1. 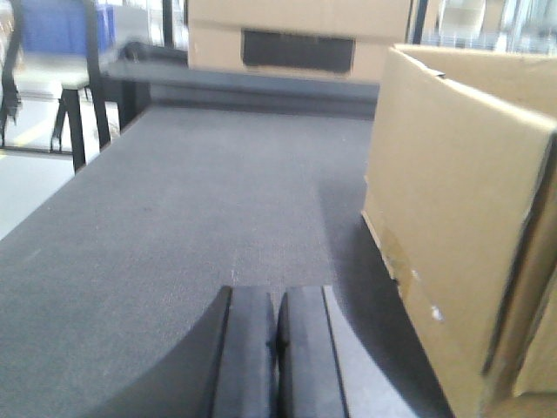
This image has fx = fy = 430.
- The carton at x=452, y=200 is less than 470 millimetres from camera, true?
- yes
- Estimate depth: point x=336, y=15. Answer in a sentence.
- Point x=336, y=15 appears at a camera distance of 969 millimetres.
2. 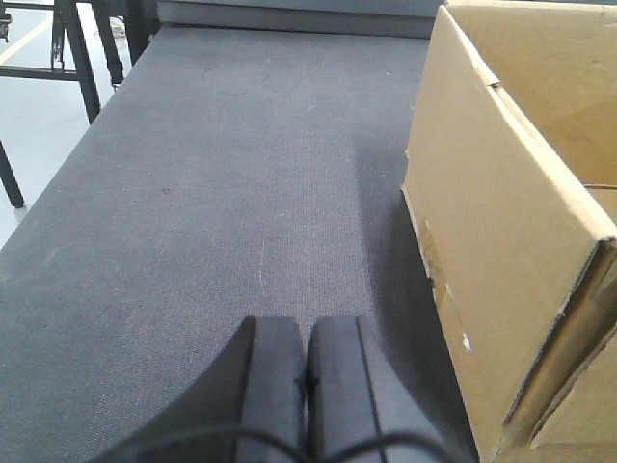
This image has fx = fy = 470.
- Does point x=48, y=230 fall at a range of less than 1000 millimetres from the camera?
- yes
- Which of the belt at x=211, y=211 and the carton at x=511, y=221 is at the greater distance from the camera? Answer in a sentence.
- When the belt at x=211, y=211 and the carton at x=511, y=221 are compared by camera distance, the farther is the belt.
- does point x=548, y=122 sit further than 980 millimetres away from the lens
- no
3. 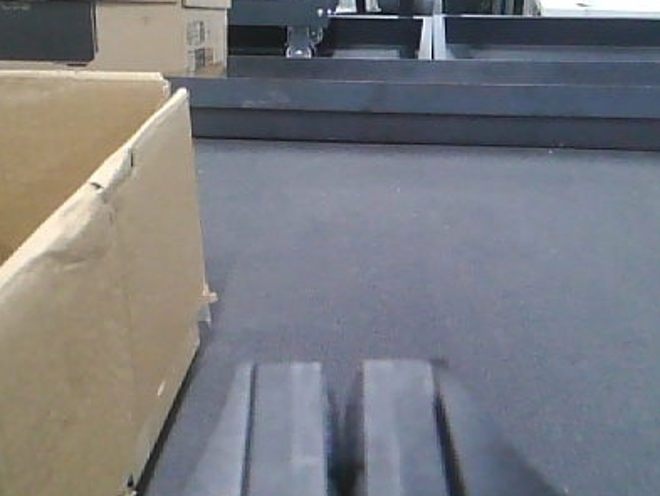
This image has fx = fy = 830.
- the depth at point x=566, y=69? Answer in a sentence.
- The camera's distance to point x=566, y=69 comes out to 1180 millimetres.
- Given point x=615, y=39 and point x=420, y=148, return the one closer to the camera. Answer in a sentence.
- Point x=615, y=39 and point x=420, y=148 differ in depth, and the closer of them is point x=420, y=148.
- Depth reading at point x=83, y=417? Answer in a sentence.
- As far as I can tell, point x=83, y=417 is 377 millimetres from the camera.
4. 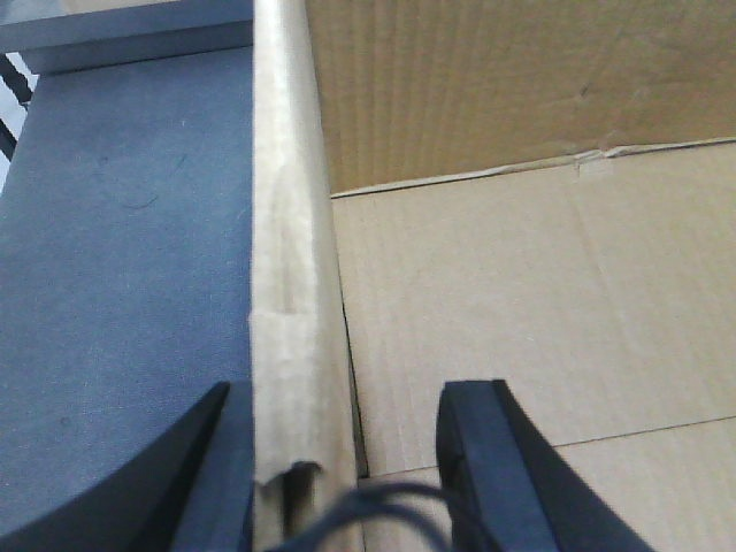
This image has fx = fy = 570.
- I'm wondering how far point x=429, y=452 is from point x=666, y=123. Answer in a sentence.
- The segment joining point x=666, y=123 and point x=429, y=452 has a length of 218 millimetres.
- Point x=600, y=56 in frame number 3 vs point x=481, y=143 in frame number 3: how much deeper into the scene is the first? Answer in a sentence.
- Taking point x=481, y=143 in frame number 3 as the reference, point x=600, y=56 in frame number 3 is farther away by 741 millimetres.
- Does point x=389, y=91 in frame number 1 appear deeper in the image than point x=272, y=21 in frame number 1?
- no
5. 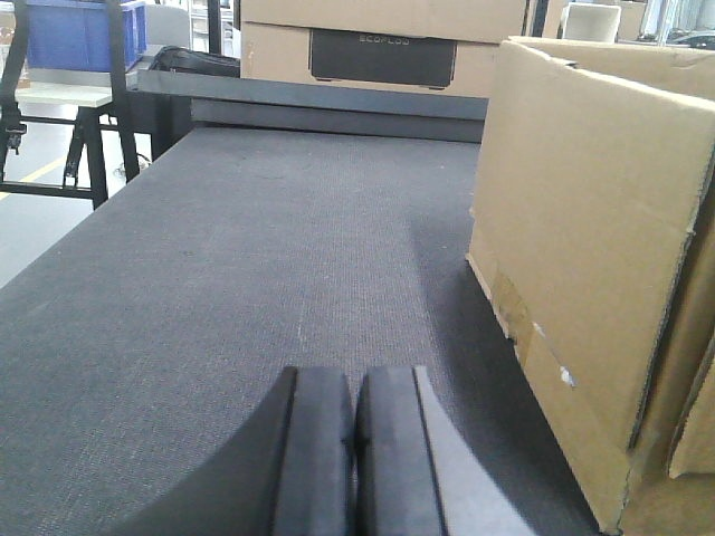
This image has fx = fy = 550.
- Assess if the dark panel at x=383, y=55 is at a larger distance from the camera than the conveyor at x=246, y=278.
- yes
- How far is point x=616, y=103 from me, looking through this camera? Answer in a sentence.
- In camera coordinates, point x=616, y=103 has a depth of 253 millimetres.
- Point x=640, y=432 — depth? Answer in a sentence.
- The camera is separated from point x=640, y=432 by 239 millimetres.
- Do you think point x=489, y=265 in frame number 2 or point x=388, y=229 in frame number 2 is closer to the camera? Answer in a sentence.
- Checking point x=489, y=265 in frame number 2 against point x=388, y=229 in frame number 2, the one with less depth is point x=489, y=265 in frame number 2.
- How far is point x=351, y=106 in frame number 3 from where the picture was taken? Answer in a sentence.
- The estimated depth of point x=351, y=106 in frame number 3 from the camera is 994 millimetres.
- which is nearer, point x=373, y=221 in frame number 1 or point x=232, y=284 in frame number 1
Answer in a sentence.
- Of point x=373, y=221 in frame number 1 and point x=232, y=284 in frame number 1, the shallower in depth is point x=232, y=284 in frame number 1.
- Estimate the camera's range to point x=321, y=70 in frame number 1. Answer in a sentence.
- The range from the camera to point x=321, y=70 in frame number 1 is 1023 millimetres.
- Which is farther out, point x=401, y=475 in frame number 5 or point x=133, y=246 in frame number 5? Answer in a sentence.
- From the camera's viewpoint, the farther of point x=401, y=475 in frame number 5 and point x=133, y=246 in frame number 5 is point x=133, y=246 in frame number 5.
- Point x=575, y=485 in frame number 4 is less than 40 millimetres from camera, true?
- no
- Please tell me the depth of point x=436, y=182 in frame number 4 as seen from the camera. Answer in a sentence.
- The distance from the camera to point x=436, y=182 in frame number 4 is 330 millimetres.
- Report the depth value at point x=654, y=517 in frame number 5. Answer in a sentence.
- Point x=654, y=517 in frame number 5 has a depth from the camera of 251 millimetres.
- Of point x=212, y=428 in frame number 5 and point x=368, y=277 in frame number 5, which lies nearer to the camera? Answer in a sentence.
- Between point x=212, y=428 in frame number 5 and point x=368, y=277 in frame number 5, the one more in the foreground is point x=212, y=428 in frame number 5.
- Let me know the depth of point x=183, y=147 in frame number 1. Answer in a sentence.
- Point x=183, y=147 in frame number 1 is at a depth of 753 millimetres.
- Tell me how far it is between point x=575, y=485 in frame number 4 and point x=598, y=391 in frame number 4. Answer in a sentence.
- The vector from point x=575, y=485 in frame number 4 to point x=598, y=391 in frame number 4 has a length of 219 millimetres.
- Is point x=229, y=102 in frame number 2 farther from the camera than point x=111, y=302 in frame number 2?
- yes
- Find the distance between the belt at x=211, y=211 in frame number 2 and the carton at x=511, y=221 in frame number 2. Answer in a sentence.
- The segment joining the belt at x=211, y=211 in frame number 2 and the carton at x=511, y=221 in frame number 2 has a length of 323 millimetres.
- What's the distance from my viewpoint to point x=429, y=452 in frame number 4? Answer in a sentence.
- Along the camera's viewing axis, point x=429, y=452 in frame number 4 is 255 millimetres out.
